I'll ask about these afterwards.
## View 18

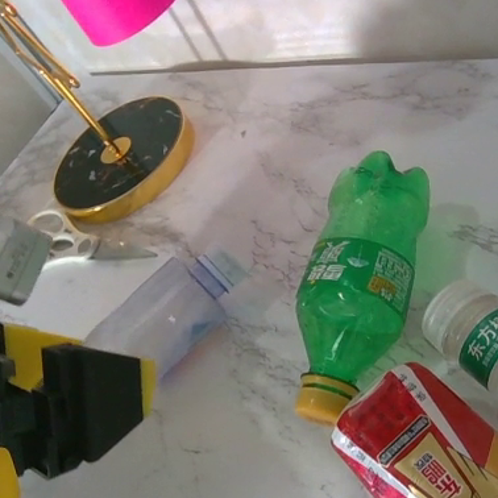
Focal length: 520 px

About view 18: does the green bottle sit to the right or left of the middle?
Right.
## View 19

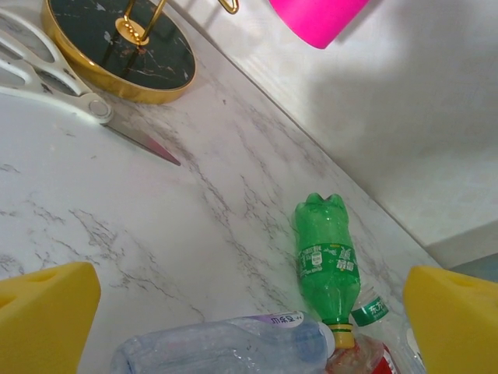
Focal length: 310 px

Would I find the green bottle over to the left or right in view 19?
Right.
